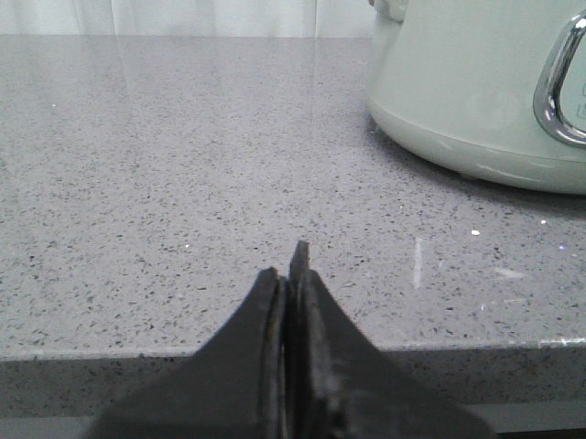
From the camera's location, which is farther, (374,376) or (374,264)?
(374,264)

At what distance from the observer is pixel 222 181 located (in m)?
0.302

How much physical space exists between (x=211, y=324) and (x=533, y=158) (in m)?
0.196

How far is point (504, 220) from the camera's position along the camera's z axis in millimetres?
263

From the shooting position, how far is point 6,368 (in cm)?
17.5

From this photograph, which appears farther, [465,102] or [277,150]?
[277,150]

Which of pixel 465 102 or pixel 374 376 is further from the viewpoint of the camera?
pixel 465 102

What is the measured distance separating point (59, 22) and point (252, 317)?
775 mm

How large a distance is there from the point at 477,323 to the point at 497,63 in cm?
14.1

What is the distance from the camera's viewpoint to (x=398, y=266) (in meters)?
0.225

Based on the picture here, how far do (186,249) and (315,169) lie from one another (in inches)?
4.71

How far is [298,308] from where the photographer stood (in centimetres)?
11.0

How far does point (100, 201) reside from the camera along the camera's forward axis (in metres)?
0.277

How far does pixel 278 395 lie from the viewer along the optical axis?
0.301 ft

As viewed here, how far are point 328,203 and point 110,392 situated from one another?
15.4 centimetres

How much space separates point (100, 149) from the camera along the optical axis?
344 millimetres

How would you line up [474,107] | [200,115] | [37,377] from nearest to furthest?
[37,377]
[474,107]
[200,115]

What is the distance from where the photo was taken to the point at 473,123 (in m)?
0.264

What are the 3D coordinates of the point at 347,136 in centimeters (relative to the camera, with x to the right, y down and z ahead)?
(4.5, -5.2, 37.3)

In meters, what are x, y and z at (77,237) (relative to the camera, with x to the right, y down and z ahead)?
(-0.117, 0.021, 0.244)

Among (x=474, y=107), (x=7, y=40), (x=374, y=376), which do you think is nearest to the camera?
(x=374, y=376)

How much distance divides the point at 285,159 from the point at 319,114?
103 millimetres

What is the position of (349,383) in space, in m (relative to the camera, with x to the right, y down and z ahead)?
(0.008, 0.027, 0.067)
